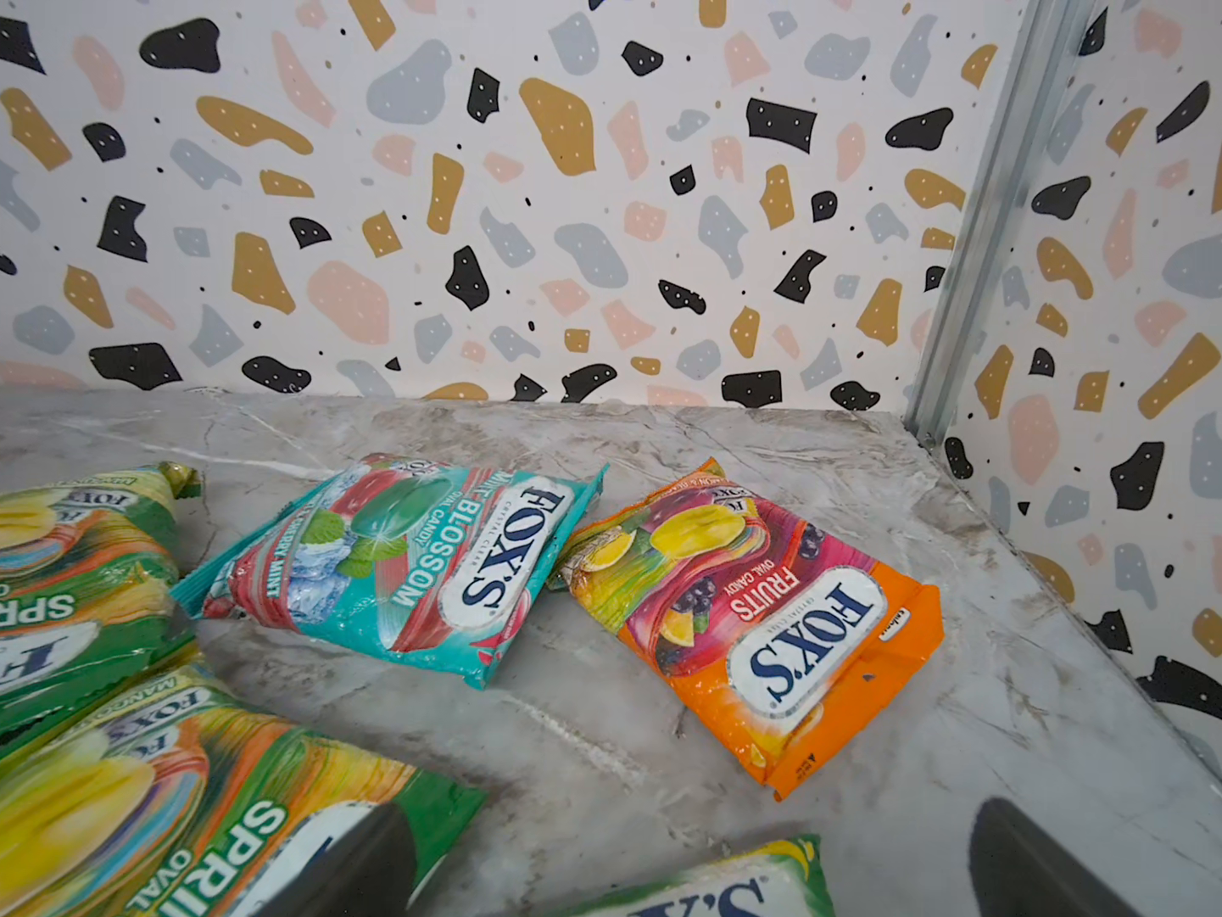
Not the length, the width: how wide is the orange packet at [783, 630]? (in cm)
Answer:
14.8 cm.
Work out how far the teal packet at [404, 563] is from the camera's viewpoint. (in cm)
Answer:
25.2 cm.
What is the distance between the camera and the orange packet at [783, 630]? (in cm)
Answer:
24.5 cm.
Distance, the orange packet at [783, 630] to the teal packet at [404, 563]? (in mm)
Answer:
169 mm.
